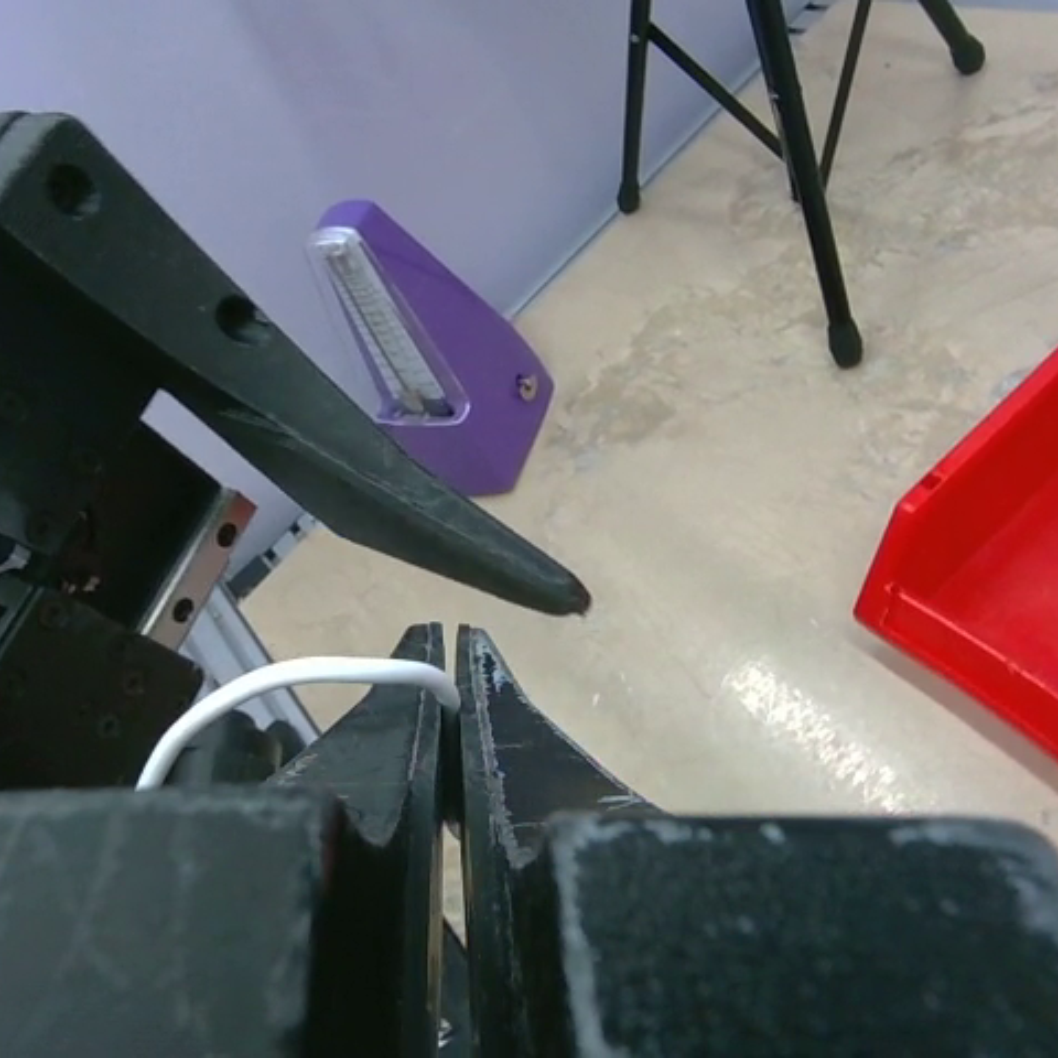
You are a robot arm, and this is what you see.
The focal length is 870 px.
[request] If the red plastic tray at pixel <1008, 574> were shoved to the left across the picture, would it head toward the edge or the middle?
[reply] the middle
[request] Pushing the red plastic tray at pixel <1008, 574> rightward: does that bring it nearer the image centre?
[reply] no
